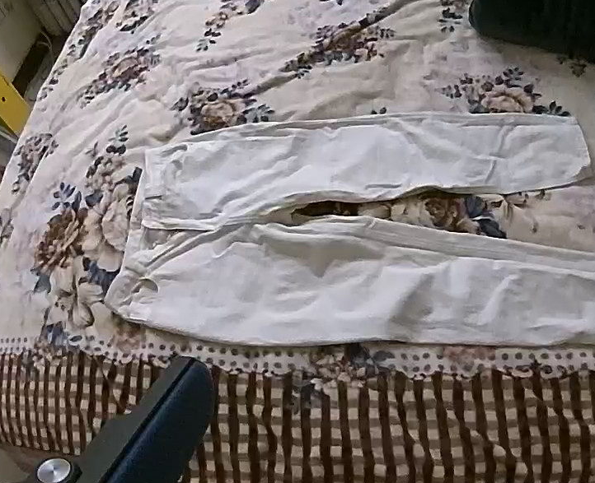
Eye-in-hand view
Query: From where the camera stands, is the point at <152, 354> or the point at <438, 67> closer?
Result: the point at <152, 354>
Query: Please tell me the depth of the point at <101, 253> as seen from the camera.
Result: 1014 mm
Query: Please estimate how far the point at <524, 89> lies from the point at <438, 67>.
Result: 196 mm
Query: depth from camera for the point at <434, 278>
Result: 810 mm
Query: please estimate depth for the point at <46, 5>
Result: 2245 mm
Query: Judging by depth only, is the point at <524, 89> nearer to the viewer than the point at <224, 401>?
Result: no
Query: Let me check the distance from the point at <46, 5> to the point at <224, 401>.
Result: 2401 mm
